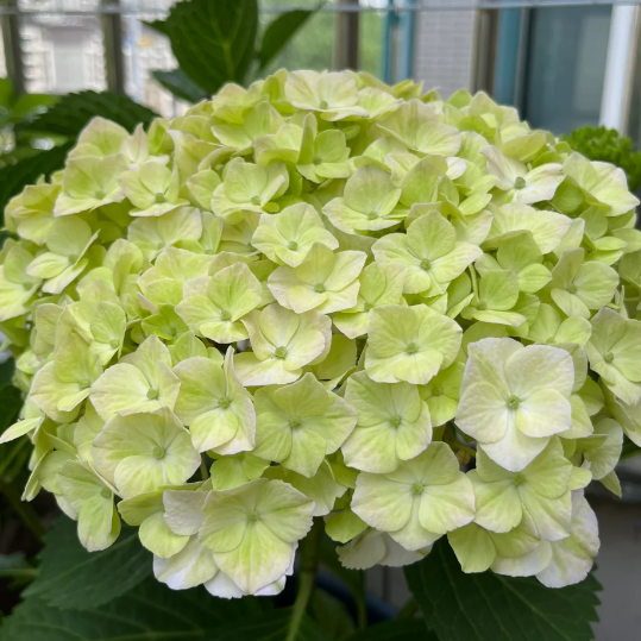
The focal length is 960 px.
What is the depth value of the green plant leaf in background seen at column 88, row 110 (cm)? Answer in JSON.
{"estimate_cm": 44.0}
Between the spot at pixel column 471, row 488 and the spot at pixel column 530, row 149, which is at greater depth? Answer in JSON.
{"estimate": "spot at pixel column 530, row 149"}
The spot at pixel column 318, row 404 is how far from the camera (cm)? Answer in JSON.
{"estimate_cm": 29.4}
